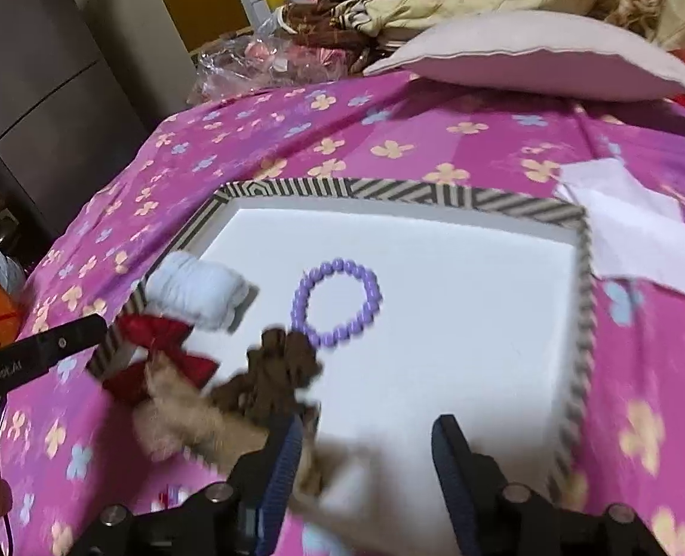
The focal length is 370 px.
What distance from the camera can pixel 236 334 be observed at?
0.862 feet

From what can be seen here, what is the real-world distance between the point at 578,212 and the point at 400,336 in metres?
0.15

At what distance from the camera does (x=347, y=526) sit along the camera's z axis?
0.503ft

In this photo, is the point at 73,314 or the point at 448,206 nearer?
the point at 448,206

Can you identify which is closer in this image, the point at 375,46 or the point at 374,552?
the point at 374,552

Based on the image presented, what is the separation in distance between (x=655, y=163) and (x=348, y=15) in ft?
2.31

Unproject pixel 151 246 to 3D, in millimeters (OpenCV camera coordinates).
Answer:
(-221, -42, 385)

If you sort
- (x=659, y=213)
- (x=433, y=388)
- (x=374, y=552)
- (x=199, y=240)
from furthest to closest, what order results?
(x=199, y=240) → (x=659, y=213) → (x=433, y=388) → (x=374, y=552)

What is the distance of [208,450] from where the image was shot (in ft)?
0.56

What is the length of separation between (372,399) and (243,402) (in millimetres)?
74

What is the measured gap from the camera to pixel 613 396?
153 mm

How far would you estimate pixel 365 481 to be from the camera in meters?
0.17

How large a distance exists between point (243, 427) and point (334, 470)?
0.06 meters

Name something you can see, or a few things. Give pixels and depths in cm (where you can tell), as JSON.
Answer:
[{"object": "white pillow", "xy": [534, 58], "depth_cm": 30.2}, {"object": "brown bow", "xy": [275, 371], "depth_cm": 20.4}, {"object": "red bow", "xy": [160, 345]}, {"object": "purple bead bracelet", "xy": [337, 303]}, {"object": "white fluffy scrunchie", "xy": [197, 291], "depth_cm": 25.6}, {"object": "fridge", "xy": [21, 76]}]

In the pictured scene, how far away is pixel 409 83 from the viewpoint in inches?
19.11

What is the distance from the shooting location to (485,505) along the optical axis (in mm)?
66

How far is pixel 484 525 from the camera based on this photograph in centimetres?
6.1

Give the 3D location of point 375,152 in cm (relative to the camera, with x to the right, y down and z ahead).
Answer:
(3.5, -13.9, 38.5)
